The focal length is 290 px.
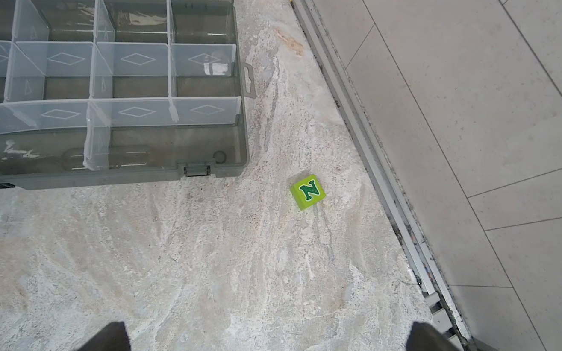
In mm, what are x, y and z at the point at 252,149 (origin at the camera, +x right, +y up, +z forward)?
(-37, 29, 352)

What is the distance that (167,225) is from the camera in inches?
12.08

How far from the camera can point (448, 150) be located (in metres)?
0.348

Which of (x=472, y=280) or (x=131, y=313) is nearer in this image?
(x=131, y=313)

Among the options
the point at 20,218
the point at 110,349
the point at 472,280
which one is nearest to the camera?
the point at 110,349

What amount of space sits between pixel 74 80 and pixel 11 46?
6.5cm

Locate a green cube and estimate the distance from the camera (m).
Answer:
[307, 191], 0.332 m

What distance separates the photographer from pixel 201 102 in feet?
0.975

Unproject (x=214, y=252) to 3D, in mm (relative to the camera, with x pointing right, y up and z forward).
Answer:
(-74, -79, 310)

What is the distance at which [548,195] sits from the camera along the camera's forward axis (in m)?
0.269

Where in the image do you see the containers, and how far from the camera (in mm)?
(131, 81), 343 mm

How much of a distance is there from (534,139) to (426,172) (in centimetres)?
12.7

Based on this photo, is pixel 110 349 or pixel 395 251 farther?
pixel 395 251

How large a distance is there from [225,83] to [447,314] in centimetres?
38.7

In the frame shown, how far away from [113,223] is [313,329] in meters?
0.238

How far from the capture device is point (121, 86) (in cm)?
33.9

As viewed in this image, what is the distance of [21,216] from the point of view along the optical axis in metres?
0.277

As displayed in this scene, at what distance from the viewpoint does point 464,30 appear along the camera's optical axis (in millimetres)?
291

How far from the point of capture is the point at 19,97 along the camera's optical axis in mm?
271
